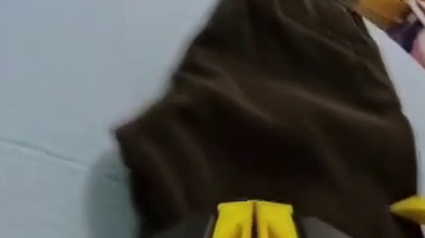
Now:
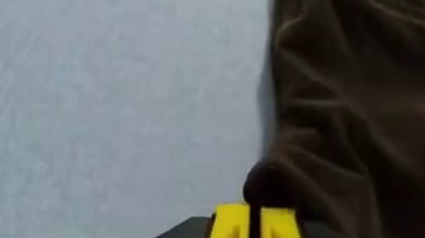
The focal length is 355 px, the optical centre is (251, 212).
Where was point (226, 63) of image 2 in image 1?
[155, 40]
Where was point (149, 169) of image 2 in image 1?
[69, 87]
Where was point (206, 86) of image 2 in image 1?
[133, 49]
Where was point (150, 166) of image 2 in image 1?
[71, 86]
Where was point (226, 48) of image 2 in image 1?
[159, 31]
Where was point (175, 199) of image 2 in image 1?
[79, 108]
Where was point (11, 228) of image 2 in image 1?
out of view
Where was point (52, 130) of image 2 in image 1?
[14, 51]
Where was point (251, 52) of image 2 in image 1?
[177, 37]
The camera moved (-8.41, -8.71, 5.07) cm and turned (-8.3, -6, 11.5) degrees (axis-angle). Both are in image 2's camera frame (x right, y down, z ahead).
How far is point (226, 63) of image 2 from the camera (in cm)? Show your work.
Match in image 1: (155, 40)
Lens distortion: too large to triangulate
Depth ~ 26.7 cm
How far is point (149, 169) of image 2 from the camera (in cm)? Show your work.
Match in image 1: (69, 87)
Lens distortion: too large to triangulate
Depth ~ 21.7 cm
